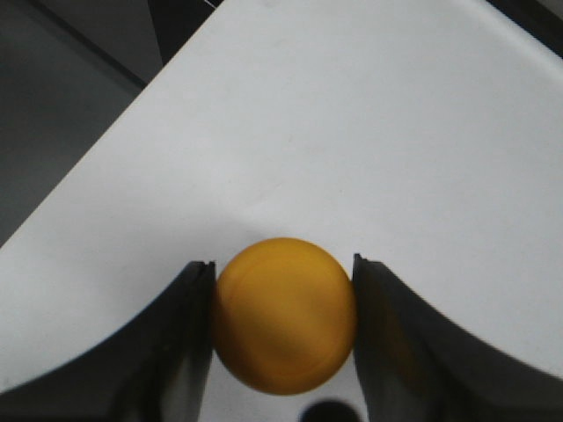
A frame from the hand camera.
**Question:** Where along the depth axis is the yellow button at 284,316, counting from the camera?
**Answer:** Roughly 4.4 in.

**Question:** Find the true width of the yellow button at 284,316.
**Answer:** Somewhere near 1.5 in.

